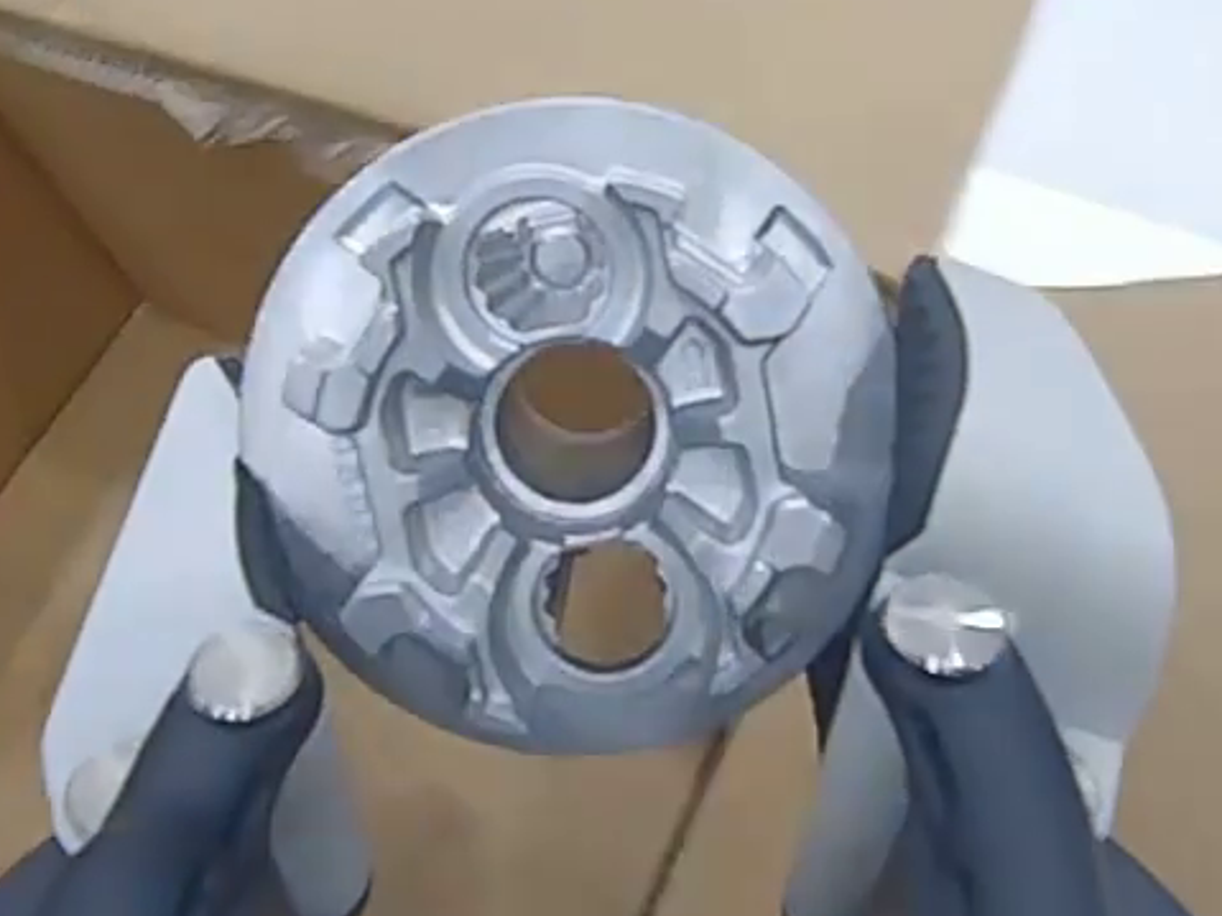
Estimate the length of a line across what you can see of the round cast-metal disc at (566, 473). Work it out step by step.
Actual span ≈ 5.5 cm
Endpoints: (566, 100), (566, 753)
Span in the image = 753 − 100 = 653 px
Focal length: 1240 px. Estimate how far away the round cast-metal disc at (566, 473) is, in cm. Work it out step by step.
Distance from the camera = focal length × actual span / span in the image = 1240 × 5.5 / 653 = 10.4 cm
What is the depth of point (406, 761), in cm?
36.8
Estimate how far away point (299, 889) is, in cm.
8.4
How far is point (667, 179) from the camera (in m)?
0.10
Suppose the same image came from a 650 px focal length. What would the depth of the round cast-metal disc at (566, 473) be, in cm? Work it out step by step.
Distance from the camera = focal length × actual span / span in the image = 650 × 5.5 / 653 = 5.5 cm
